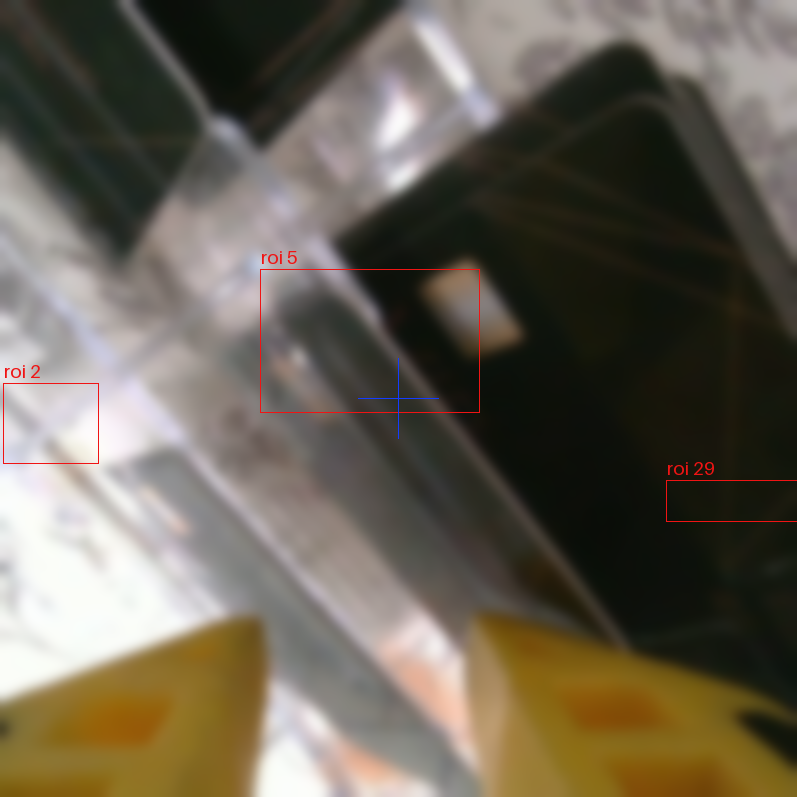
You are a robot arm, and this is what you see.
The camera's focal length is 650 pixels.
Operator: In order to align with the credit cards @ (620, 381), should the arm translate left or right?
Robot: right
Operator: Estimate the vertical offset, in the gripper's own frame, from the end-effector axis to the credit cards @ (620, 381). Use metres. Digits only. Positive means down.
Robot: -0.044
